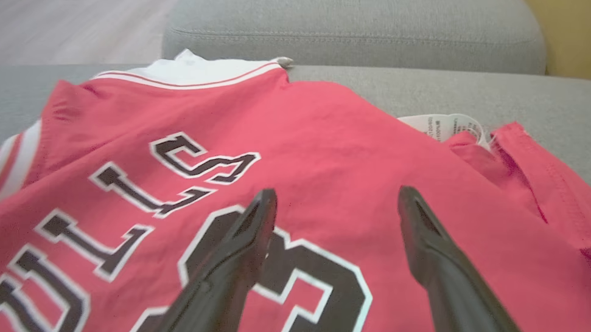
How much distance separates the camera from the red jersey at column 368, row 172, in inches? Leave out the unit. 6.0
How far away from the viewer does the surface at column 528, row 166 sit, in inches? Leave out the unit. 6.0
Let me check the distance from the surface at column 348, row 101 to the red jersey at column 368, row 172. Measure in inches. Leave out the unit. 2.1
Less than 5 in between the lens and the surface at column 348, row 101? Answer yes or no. no
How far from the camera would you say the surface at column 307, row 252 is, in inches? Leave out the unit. 5.4
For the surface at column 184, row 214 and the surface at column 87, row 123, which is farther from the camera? surface at column 87, row 123
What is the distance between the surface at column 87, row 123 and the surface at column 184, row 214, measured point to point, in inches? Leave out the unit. 4.1
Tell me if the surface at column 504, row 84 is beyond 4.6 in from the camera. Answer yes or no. yes
